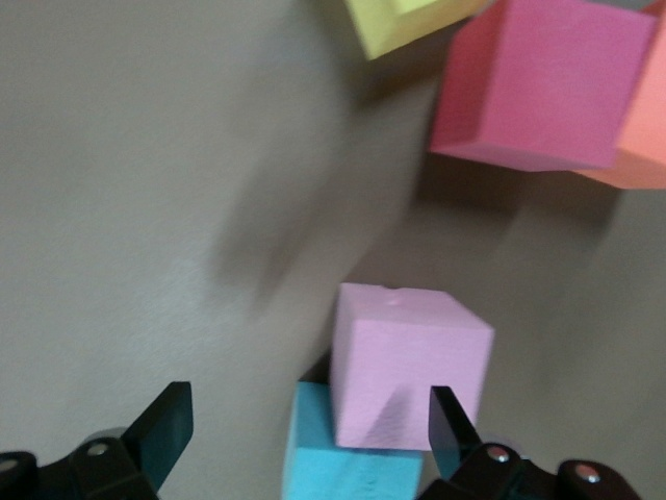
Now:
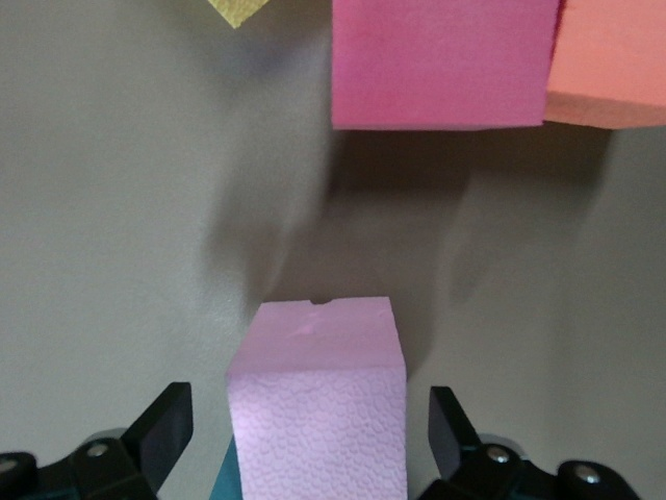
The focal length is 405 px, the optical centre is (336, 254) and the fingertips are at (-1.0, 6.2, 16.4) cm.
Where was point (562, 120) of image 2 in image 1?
[596, 175]
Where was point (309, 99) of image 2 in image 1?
[412, 129]
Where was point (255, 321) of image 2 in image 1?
[347, 292]
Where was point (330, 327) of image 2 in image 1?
[414, 303]
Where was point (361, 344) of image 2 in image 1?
[448, 314]
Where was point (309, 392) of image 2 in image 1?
[418, 341]
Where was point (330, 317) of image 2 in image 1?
[408, 297]
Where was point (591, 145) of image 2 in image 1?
[604, 199]
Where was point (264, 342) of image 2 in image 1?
[369, 305]
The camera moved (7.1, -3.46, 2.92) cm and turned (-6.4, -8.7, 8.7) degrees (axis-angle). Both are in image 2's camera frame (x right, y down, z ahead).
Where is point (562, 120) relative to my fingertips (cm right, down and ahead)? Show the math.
Same point in image 1: (596, 175)
Lens distortion: small
Corrected for the turn = (596, 175) rotated by (6.4, 8.7, -8.7) degrees = (683, 64)
Parallax in x = 683 − 562 = 121 px
Pixels from centre = 683 − 336 = 347 px
Depth = (focal length × move right − pixels from centre × move ahead) ÷ parallax = (405 × 7.1 − 347 × 2.92) ÷ 121 = (2875.5 − 1013.24) ÷ 121 = 1862.26 ÷ 121 = 15.4 cm
Right of the camera ≈ 8.7 cm
Down from the camera ≈ -5.2 cm
From the fingertips = (right, down, depth) − fingertips = (8.7, -5.2, 15.4) − (-1.0, 6.2, 16.4) = (9.7, -11.4, -1.0) cm
Is that point where the fingertips would close? no
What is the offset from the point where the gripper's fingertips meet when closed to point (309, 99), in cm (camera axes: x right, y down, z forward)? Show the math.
Same point in image 1: (412, 129)
Lens distortion: small
Corrected for the turn = (412, 129) rotated by (6.4, 8.7, -8.7) degrees = (457, 55)
Parallax in x = 457 − 309 = 148 px
Pixels from centre = 457 − 336 = 121 px
Depth = (focal length × move right − pixels from centre × move ahead) ÷ parallax = (405 × 7.1 − 121 × 2.92) ÷ 148 = (2875.5 − 353.32) ÷ 148 = 2522.18 ÷ 148 = 17.0 cm
Right of the camera = (x − centre x) × depth ÷ focal length = (309 − 336) × 17.0 ÷ 405 = -1.1 cm
Down from the camera = (y − centre y) × depth ÷ focal length = (99 − 254) × 17.0 ÷ 405 = -6.5 cm
From the fingertips = (right, down, depth) − fingertips = (-1.1, -6.5, 17.0) − (-1.0, 6.2, 16.4) = (-0.1, -12.7, 0.6) cm
Is that point where the fingertips would close? no
